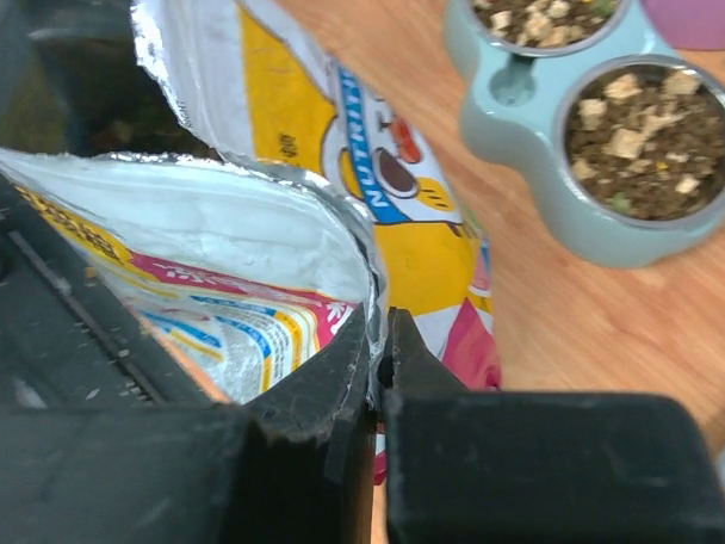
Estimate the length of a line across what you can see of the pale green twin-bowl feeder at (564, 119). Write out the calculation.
Actual size: about 14.2 cm
Edges: (508, 166), (662, 40)
Size in pixels = sqrt((662 - 508)^2 + (166 - 40)^2) = 199 px
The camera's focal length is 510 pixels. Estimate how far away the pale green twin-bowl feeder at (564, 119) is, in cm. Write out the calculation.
Distance from the camera = focal length * actual size / size in pixels = 510 * 14.2 / 199 = 36.4 cm
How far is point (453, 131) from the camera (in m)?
0.432
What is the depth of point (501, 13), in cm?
41.0
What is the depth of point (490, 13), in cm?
41.7
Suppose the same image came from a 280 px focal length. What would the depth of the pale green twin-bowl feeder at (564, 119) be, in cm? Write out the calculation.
Distance from the camera = focal length * actual size / size in pixels = 280 * 14.2 / 199 = 20.0 cm
